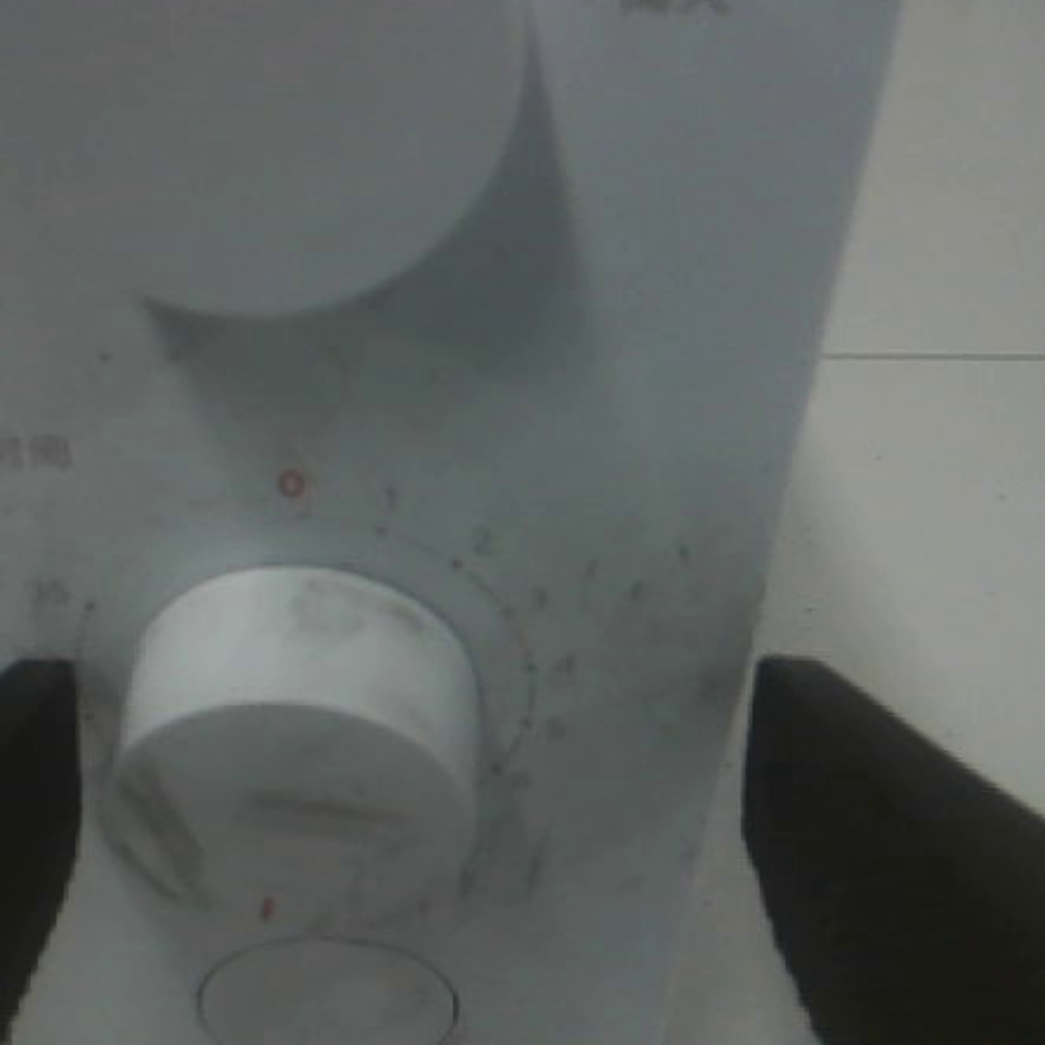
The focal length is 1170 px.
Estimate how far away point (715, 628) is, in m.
0.12
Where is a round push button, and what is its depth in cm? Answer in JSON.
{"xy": [333, 1006], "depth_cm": 16.4}
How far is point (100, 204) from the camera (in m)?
0.08
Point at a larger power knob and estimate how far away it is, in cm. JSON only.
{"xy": [229, 104], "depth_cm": 7.7}
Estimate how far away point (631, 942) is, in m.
0.16
